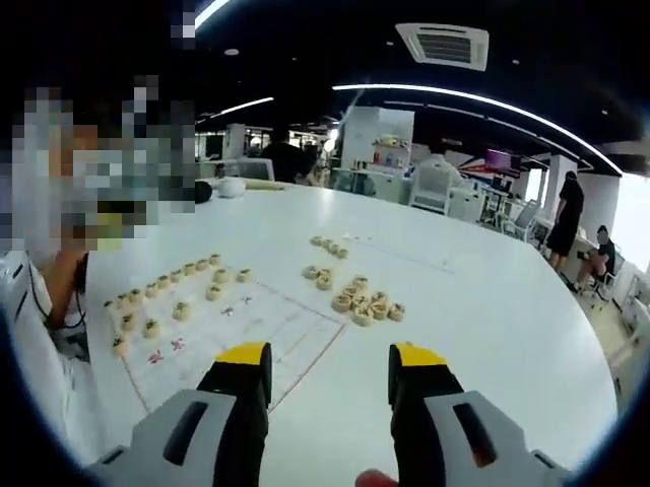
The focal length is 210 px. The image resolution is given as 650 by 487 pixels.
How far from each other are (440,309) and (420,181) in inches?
95.50

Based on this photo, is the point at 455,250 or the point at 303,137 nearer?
the point at 455,250

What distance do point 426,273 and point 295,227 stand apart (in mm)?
361

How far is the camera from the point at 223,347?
20.7cm

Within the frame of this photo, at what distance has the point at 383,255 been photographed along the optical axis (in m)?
0.471

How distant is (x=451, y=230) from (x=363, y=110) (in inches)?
184.23

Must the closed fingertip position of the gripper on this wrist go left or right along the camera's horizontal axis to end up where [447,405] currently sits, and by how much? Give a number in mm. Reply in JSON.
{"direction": "right", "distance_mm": 28}

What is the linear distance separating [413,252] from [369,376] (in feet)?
1.204

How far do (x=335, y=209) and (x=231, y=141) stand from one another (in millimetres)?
5326

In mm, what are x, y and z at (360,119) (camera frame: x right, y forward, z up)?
(711, 4324, 2928)

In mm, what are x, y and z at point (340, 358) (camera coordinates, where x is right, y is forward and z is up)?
(13, 217, -128)

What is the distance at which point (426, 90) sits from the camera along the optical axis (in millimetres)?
3157

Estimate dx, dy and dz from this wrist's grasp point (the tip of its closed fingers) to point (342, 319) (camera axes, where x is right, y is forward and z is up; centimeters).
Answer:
(0.7, 15.1, -4.5)

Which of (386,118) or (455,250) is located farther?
(386,118)

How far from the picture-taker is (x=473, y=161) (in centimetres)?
403.6

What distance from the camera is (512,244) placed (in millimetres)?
658

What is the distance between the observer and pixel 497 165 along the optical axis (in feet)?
6.951

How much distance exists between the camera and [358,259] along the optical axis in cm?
44.5

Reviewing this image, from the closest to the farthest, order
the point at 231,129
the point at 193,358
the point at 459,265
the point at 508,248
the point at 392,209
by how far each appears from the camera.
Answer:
the point at 193,358
the point at 459,265
the point at 508,248
the point at 392,209
the point at 231,129

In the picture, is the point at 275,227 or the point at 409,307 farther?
the point at 275,227

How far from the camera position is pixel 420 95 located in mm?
3595

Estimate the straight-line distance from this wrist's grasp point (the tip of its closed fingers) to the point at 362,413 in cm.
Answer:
10.7

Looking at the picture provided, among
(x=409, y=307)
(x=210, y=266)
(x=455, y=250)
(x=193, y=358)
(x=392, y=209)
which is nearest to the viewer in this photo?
(x=193, y=358)

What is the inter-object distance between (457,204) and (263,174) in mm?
2319

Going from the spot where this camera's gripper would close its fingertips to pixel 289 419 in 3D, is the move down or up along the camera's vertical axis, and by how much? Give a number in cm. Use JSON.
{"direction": "down", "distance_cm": 10.1}

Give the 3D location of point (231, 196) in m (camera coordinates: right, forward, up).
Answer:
(-0.454, 0.899, 0.226)

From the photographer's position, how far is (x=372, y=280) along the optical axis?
0.374 metres
